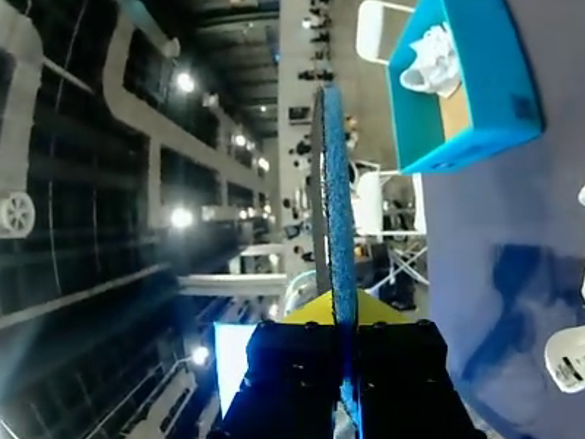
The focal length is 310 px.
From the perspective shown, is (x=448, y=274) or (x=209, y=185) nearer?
(x=448, y=274)

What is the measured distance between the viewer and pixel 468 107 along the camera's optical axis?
35.0cm

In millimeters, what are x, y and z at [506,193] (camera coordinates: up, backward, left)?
(37, -469, -393)

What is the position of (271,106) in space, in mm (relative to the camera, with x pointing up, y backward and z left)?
(2700, -7083, 570)

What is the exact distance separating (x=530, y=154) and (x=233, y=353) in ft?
6.425

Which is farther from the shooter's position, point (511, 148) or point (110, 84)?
point (110, 84)

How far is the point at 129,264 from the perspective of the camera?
5300mm

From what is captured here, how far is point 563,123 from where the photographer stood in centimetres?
29.2

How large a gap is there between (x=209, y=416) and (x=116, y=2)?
27.435ft

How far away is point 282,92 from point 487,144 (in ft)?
22.460

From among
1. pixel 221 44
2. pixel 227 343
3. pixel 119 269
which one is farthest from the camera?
pixel 221 44

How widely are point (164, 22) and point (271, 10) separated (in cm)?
258.4

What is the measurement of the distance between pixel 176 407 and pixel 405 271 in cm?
592.5

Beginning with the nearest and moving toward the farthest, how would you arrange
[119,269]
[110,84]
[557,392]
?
[557,392] < [110,84] < [119,269]

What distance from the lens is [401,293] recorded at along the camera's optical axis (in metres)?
3.225

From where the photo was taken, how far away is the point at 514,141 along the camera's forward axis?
39.5 centimetres

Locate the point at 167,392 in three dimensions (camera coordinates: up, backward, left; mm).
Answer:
(-3766, -5524, 2835)

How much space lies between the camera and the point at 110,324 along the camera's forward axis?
457.9 centimetres

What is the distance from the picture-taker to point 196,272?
6.985m

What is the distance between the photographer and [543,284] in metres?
0.375

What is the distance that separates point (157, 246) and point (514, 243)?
6533 mm

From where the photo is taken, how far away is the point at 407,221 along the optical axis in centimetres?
323.4
